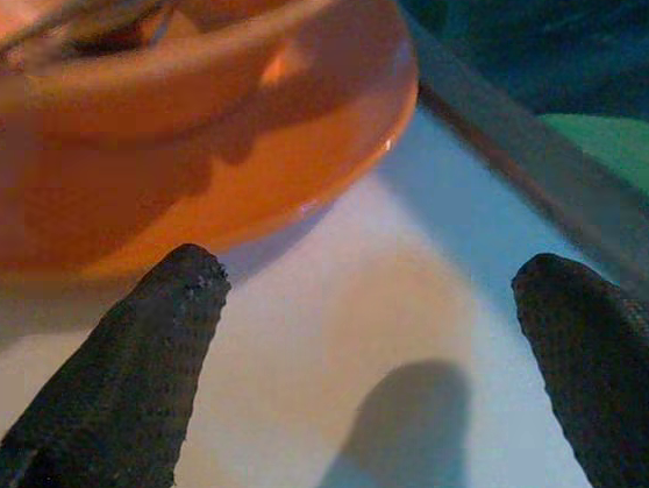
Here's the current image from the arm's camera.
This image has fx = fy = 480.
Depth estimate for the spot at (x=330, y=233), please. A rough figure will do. 151 mm
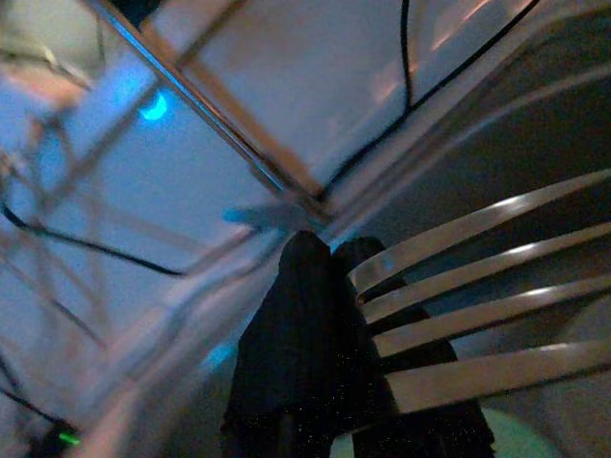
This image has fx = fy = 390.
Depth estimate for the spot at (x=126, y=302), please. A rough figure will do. 429 mm
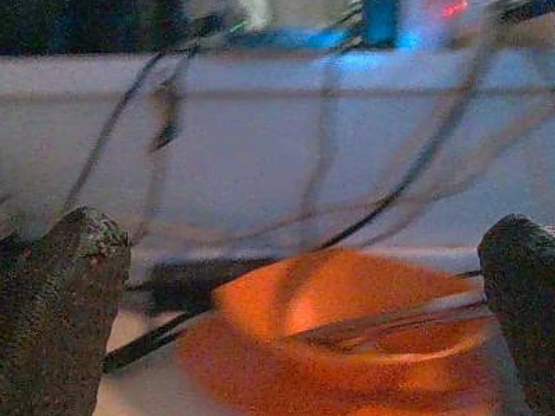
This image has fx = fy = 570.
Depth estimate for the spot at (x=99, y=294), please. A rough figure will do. 86 mm
